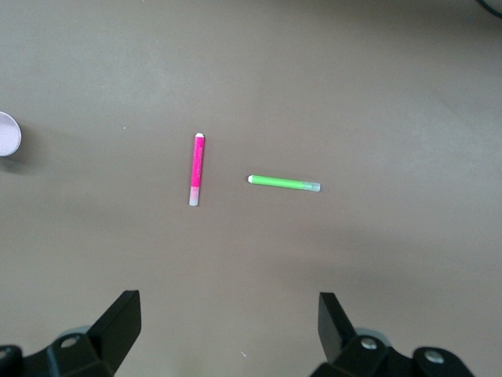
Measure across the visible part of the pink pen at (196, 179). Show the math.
Physical size: about 13.3 cm
Opposite edges: (194, 205), (200, 133)
Size in pixels = sqrt((200 - 194)^2 + (205 - 133)^2) = 72 px
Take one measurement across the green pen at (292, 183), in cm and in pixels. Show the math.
Physical size: about 13.5 cm
Opposite edges: (248, 178), (319, 187)
Size in pixels = sqrt((319 - 248)^2 + (187 - 178)^2) = 72 px
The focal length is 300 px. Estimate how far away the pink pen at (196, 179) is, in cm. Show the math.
Distance from the camera = focal length * physical size / size in pixels = 300 * 13.3 / 72 = 55.4 cm
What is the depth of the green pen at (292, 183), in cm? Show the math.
Distance from the camera = focal length * physical size / size in pixels = 300 * 13.5 / 72 = 56.2 cm
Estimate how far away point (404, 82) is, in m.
0.538
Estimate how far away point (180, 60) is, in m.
0.535
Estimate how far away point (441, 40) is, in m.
0.528
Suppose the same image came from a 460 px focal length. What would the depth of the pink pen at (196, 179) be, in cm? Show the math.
Distance from the camera = focal length * physical size / size in pixels = 460 * 13.3 / 72 = 85.0 cm
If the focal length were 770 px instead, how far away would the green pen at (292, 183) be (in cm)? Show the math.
Distance from the camera = focal length * physical size / size in pixels = 770 * 13.5 / 72 = 144.4 cm
